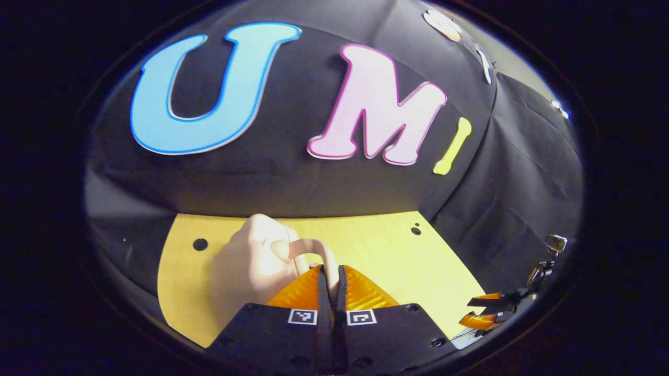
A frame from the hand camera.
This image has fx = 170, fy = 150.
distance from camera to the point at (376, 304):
7.2 cm.
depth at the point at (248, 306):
5.7 cm.
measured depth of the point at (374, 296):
8.2 cm.
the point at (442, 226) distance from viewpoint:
78.2 cm.
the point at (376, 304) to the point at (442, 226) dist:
90.9 cm.
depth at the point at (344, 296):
8.3 cm.
